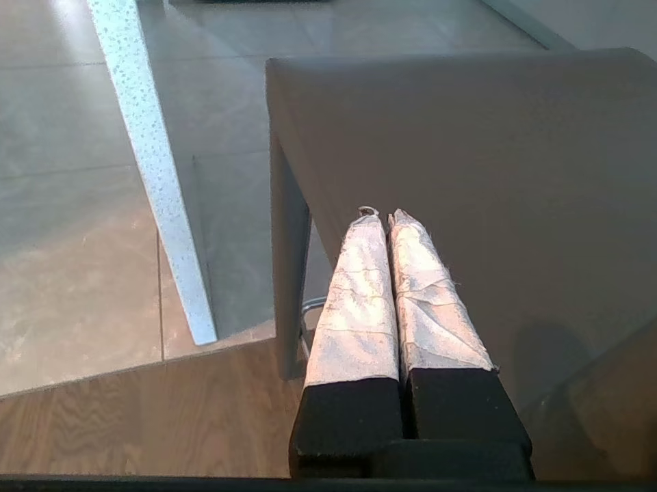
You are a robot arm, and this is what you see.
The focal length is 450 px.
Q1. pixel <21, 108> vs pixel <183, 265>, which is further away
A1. Pixel <21, 108>.

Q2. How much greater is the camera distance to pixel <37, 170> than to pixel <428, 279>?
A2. Roughly 1033 millimeters.

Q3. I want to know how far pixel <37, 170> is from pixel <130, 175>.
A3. Roughly 224 millimeters.

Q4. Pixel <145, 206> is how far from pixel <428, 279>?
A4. Roughly 1090 millimeters.

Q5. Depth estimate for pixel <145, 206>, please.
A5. Roughly 1081 millimeters.

